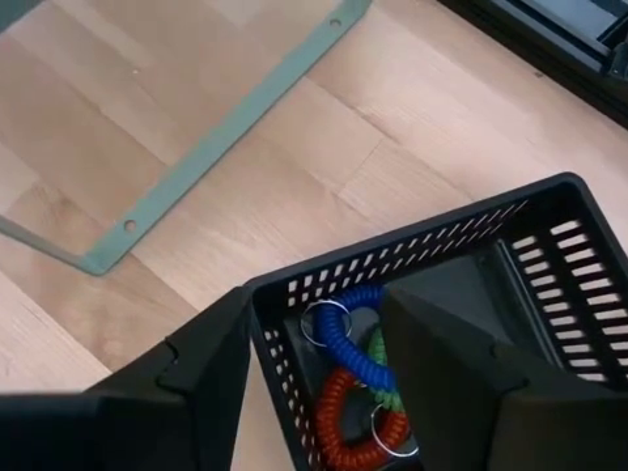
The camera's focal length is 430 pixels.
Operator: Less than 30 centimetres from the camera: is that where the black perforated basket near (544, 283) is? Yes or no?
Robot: Yes
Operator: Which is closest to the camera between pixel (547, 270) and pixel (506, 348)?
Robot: Pixel (506, 348)
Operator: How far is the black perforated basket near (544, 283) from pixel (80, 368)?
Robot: 22.9 centimetres
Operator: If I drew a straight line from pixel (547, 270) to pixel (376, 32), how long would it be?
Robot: 16.8 centimetres
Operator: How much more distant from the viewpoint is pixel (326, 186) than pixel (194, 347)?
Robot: 16.4 centimetres
